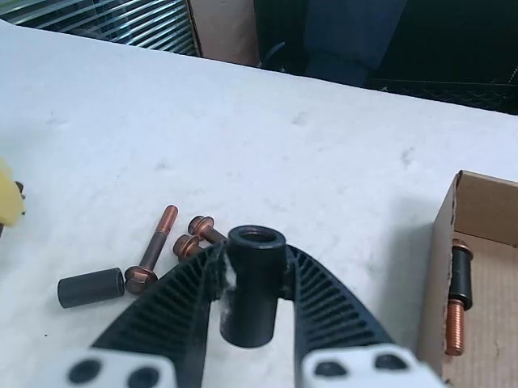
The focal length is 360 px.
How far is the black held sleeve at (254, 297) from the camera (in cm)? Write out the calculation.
Real span ≈ 4.3 cm
Endpoints: (251, 347), (260, 226)
Span in pixels = sqrt((260 - 251)^2 + (347 - 226)^2) = 121 px
Distance = focal length * real span / span in pixels = 360 * 4.3 / 121 = 12.8 cm
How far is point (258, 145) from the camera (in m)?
0.345
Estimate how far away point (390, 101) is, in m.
0.410
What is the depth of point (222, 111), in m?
0.391
